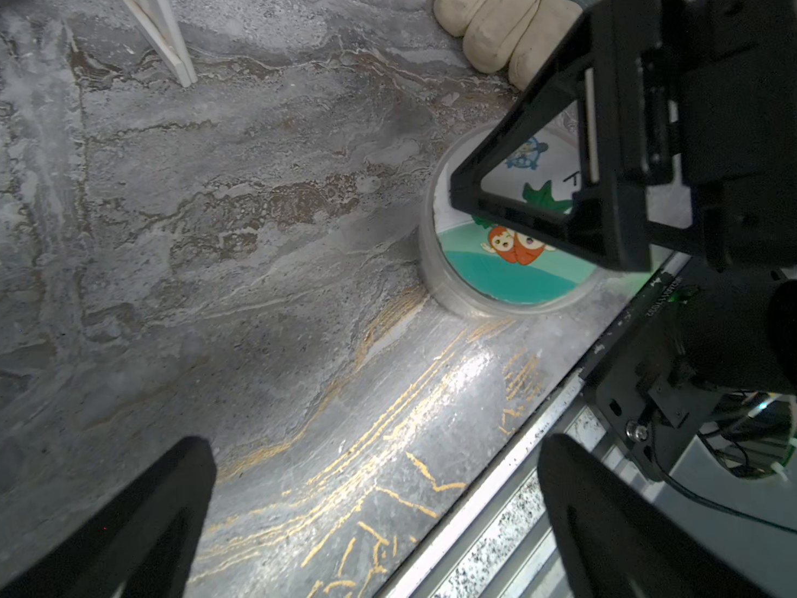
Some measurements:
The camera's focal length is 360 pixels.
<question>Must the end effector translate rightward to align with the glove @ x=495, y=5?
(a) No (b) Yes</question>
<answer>b</answer>
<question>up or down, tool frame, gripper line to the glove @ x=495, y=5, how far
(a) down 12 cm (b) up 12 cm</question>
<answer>b</answer>
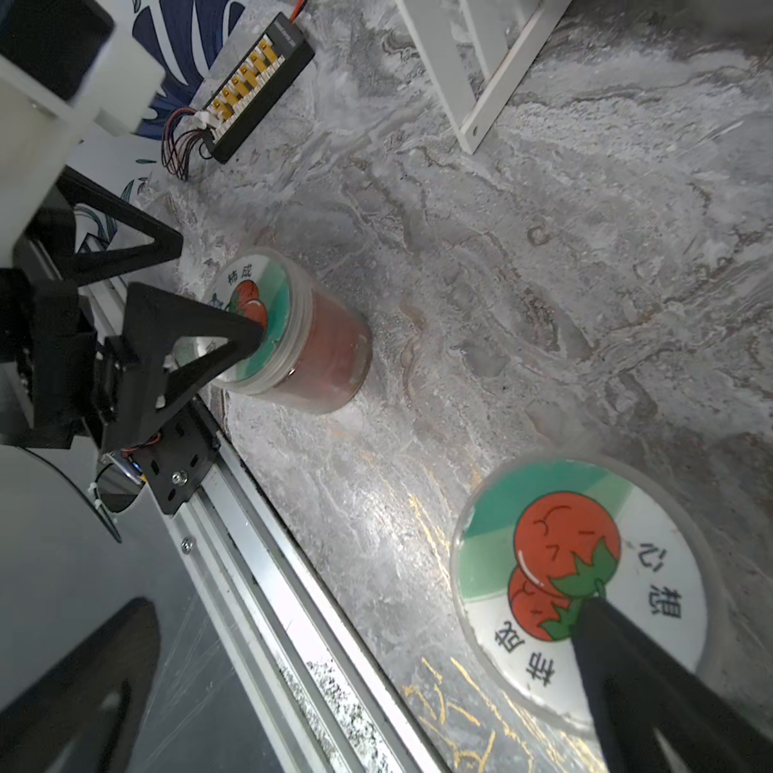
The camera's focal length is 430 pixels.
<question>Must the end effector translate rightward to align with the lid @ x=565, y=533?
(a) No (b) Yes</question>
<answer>b</answer>
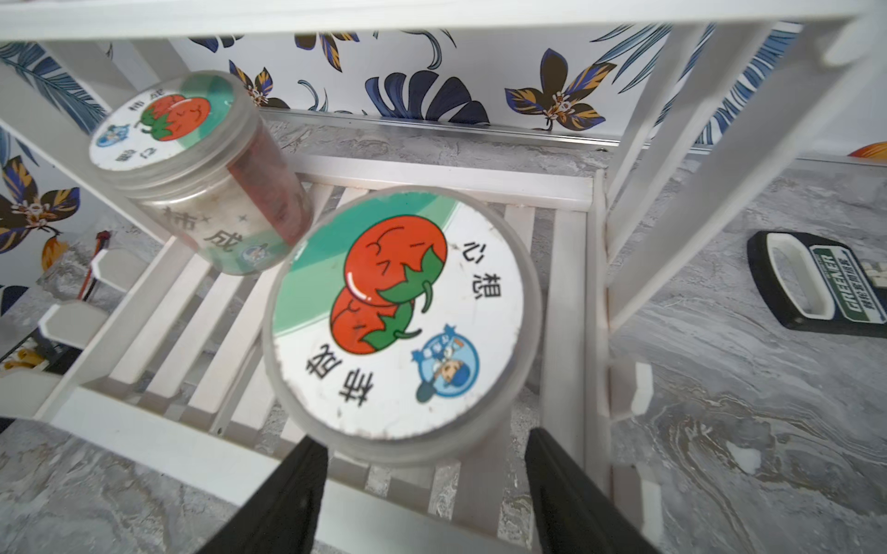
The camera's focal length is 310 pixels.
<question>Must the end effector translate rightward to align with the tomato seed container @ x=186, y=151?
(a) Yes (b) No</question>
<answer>b</answer>
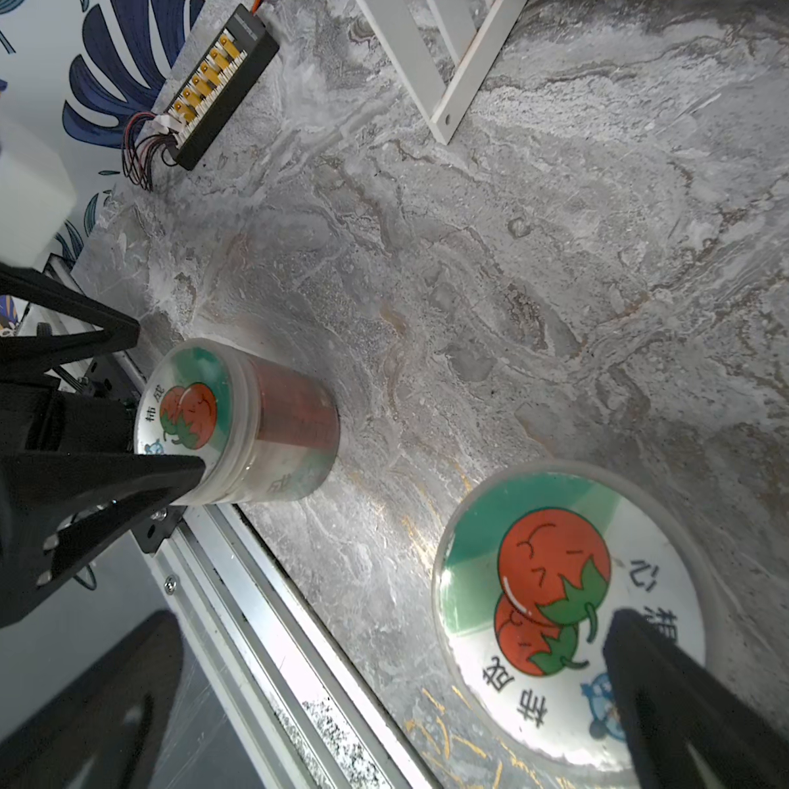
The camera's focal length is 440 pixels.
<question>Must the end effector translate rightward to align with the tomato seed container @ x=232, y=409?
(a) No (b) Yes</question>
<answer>a</answer>
